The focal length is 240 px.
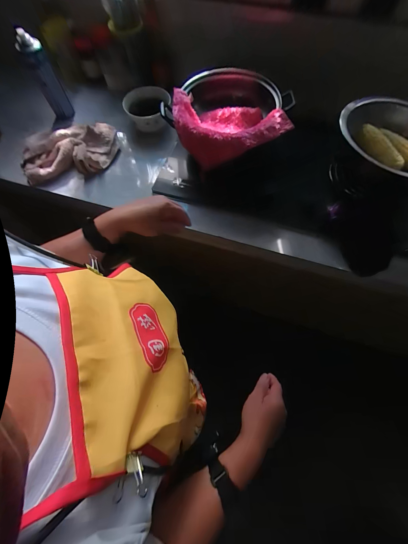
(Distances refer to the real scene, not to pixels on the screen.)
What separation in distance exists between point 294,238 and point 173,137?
0.488 meters

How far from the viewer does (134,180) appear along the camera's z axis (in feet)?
2.382

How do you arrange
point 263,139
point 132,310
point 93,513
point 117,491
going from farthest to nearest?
point 263,139
point 132,310
point 117,491
point 93,513

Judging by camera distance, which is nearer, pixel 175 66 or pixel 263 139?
pixel 263 139

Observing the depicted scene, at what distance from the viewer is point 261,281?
66.5 cm

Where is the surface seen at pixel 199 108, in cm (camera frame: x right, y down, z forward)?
(-1.4, -47.1, 67.9)

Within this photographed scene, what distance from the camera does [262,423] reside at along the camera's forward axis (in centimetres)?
39.6

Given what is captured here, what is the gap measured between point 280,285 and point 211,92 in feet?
1.844

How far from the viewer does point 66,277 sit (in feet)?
0.845

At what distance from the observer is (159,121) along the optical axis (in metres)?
0.716

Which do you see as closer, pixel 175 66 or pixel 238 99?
pixel 238 99

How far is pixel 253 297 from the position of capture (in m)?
0.699

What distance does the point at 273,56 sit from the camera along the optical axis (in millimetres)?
805

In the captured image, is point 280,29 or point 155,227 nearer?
point 155,227

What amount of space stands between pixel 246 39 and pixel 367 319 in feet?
3.290

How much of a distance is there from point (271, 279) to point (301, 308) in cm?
19.3

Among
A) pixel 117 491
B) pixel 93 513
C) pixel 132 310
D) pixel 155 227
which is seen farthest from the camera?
pixel 155 227

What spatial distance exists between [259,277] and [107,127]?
0.658 meters

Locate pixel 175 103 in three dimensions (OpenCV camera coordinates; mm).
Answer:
(-72, -427, 598)

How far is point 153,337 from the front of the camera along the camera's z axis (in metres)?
0.280

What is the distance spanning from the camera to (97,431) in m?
0.179

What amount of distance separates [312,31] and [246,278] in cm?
71.9

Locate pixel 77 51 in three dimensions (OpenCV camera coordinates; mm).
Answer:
(-441, -767, 821)
